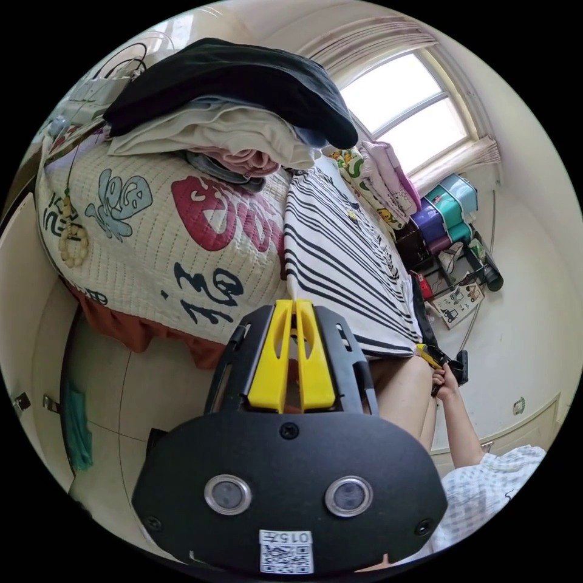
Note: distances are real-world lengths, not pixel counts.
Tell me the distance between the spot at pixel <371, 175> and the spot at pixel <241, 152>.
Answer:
Around 138.3 centimeters.
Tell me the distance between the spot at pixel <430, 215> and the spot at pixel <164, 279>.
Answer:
Around 240.9 centimeters.
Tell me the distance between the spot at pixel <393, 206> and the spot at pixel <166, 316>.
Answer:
Around 177.8 centimeters.
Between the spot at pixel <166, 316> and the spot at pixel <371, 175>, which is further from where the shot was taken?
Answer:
The spot at pixel <371, 175>.
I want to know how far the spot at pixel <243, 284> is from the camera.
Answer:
Around 22.1 centimeters.
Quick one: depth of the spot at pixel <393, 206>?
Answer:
Around 129.0 centimeters.
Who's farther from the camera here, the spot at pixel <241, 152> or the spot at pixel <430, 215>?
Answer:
The spot at pixel <430, 215>.
